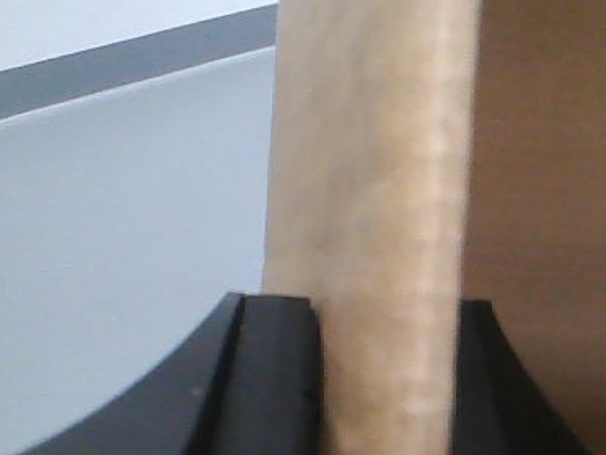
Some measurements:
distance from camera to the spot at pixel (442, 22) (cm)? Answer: Roughly 7.7 centimeters.
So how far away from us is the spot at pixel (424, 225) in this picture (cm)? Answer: Roughly 7.5 centimeters.
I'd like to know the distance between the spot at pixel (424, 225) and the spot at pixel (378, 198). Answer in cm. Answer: Roughly 0.8 centimeters.
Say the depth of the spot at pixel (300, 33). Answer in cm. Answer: Roughly 14.5 centimeters.
